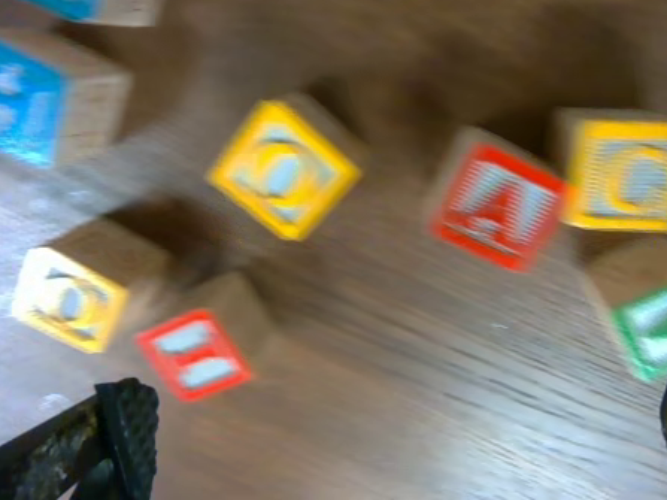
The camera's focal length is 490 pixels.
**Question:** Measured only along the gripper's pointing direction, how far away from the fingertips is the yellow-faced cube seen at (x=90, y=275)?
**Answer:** 0.060 meters

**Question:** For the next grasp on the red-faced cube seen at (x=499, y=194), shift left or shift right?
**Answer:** right

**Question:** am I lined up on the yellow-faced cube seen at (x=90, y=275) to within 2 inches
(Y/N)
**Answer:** N

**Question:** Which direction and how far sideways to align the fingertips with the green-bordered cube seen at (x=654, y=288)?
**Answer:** 0.078 meters to the right

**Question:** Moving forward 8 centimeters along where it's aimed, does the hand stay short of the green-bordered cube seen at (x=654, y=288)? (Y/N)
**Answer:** N

